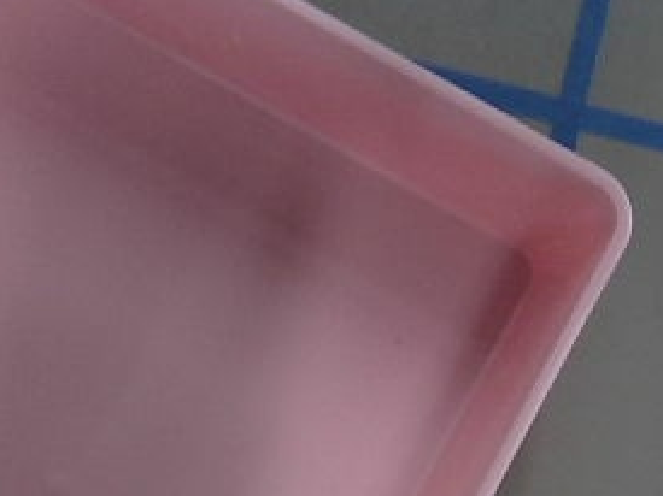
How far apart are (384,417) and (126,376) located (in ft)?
0.303

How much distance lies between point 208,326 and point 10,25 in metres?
0.128

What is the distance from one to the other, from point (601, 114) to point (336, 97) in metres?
0.107

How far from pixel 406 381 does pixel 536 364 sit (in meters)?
0.095

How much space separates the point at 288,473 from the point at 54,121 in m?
0.150

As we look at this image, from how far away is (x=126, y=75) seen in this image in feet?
1.370

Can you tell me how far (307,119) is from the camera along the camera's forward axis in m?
0.403

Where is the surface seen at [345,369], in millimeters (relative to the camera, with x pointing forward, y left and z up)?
(400, -5, -44)

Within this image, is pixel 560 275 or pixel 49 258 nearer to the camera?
pixel 560 275

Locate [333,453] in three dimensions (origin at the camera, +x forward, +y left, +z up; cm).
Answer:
(39.6, -0.1, -7.4)

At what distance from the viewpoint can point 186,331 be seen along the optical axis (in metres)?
0.404

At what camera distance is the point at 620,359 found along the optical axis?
0.397 metres

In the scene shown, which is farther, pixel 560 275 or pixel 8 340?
pixel 8 340

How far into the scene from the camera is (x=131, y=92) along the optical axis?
0.417 metres

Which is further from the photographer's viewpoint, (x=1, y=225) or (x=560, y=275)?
(x=1, y=225)

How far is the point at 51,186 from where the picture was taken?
0.413 metres

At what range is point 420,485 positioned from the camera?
0.392m

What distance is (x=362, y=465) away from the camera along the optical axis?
1.295ft

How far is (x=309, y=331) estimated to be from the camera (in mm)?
402

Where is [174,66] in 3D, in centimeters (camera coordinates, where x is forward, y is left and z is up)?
(41.7, 5.5, 6.4)

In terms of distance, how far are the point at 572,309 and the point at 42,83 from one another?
0.716 ft
